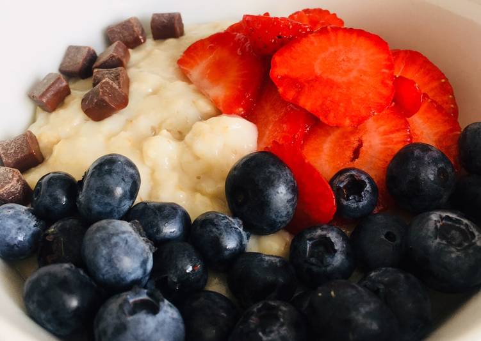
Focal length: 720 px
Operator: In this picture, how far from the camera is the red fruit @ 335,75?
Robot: roughly 16.2 centimetres
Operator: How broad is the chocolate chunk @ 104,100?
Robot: roughly 0.8 centimetres
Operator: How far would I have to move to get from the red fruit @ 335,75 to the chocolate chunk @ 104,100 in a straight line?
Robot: roughly 5.4 centimetres
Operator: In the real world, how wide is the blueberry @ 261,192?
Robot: roughly 1.4 centimetres
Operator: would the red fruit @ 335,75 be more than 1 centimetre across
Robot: yes
